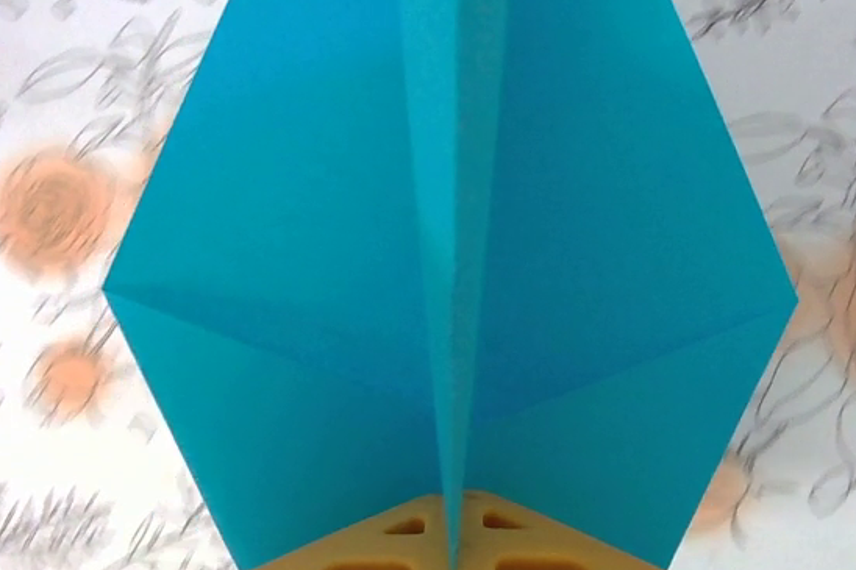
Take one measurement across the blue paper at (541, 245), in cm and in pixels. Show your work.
Real size ~ 8.6 cm
Endpoints: (120, 250), (771, 243)
Apparent size = sqrt((771 - 120)**2 + (250 - 243)**2) = 651 px
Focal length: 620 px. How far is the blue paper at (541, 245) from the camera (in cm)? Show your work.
Depth = focal length * real size / apparent size = 620 * 8.6 / 651 = 8.2 cm
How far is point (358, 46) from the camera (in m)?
0.08
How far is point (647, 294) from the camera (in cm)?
8.2
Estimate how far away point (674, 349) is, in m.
0.08
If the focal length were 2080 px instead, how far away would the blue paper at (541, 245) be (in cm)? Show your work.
Depth = focal length * real size / apparent size = 2080 * 8.6 / 651 = 27.5 cm
